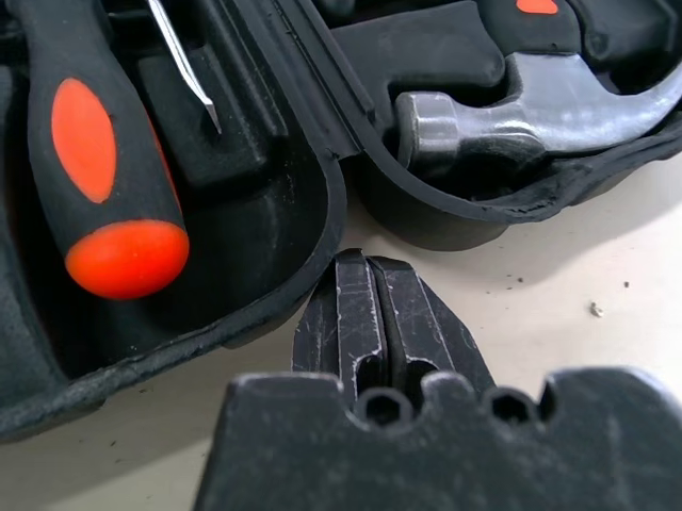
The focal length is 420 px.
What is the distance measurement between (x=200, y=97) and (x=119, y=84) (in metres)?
0.02

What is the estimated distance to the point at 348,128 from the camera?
104 millimetres

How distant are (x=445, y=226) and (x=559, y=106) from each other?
0.05m

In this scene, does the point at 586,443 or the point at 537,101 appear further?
the point at 537,101

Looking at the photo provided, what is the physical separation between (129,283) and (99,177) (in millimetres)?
22

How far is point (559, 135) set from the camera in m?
0.12

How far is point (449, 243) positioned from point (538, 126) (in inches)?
1.64

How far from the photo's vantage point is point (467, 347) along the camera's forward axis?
0.07m

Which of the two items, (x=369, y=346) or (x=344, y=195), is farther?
(x=344, y=195)

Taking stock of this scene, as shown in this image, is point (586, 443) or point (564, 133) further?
point (564, 133)

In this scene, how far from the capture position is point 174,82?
11.4 centimetres

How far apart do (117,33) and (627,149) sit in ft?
0.47

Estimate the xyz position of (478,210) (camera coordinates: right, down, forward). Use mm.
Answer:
(33, -9, 100)

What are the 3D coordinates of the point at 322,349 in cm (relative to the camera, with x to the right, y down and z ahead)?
(-0.3, 1.6, 6.8)

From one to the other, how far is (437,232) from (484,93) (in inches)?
1.87

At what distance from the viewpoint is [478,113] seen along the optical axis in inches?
4.62

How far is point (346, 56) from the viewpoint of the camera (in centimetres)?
11.6

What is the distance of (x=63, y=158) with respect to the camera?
83 millimetres

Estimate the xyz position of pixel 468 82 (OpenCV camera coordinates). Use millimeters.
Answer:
(38, -49, 122)

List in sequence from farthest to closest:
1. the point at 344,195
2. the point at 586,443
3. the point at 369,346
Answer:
the point at 344,195
the point at 369,346
the point at 586,443

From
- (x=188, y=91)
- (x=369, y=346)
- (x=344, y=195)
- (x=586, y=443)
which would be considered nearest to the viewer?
(x=586, y=443)

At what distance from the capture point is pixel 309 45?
0.373 ft

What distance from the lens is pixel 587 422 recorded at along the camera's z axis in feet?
0.15
